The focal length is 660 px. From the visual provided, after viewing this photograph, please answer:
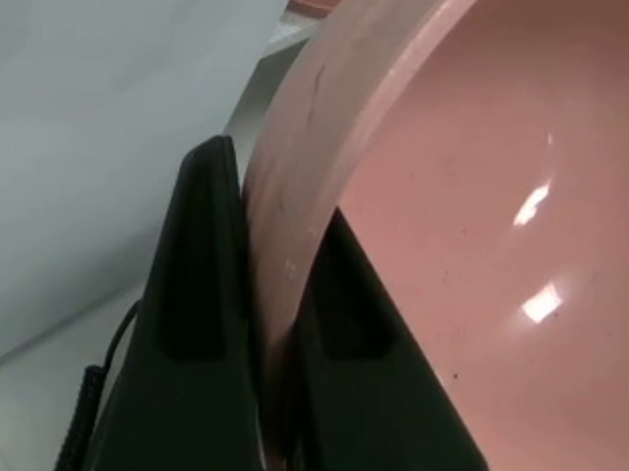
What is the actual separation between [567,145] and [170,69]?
0.218 metres

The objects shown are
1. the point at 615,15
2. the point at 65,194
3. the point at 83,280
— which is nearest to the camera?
the point at 615,15

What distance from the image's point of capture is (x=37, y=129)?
295 millimetres

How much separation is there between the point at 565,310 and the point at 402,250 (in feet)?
0.179

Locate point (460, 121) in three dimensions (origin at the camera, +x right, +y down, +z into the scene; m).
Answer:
(0.036, -0.029, 0.174)

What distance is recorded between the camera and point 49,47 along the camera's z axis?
0.250 m

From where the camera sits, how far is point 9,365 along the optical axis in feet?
2.170

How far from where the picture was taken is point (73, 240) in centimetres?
44.5

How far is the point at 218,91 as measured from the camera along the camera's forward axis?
0.405 metres

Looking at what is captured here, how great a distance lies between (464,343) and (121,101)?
0.728 feet

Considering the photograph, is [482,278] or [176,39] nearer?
[482,278]

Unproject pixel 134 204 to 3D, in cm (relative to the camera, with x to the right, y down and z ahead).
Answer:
(-13.4, -2.3, 47.1)

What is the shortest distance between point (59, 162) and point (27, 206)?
0.038 meters

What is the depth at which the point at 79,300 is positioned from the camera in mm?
585

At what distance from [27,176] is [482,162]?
0.790ft

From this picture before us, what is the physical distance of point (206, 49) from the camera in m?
0.348

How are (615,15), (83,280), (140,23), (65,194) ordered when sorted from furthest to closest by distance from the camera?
(83,280)
(65,194)
(140,23)
(615,15)

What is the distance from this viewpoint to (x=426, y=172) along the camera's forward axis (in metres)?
0.175

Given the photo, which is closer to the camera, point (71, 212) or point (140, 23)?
point (140, 23)

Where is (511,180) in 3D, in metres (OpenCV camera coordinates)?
(0.052, -0.015, 0.188)

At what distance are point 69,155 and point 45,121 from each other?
4.6 centimetres

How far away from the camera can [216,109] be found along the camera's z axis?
0.428 metres
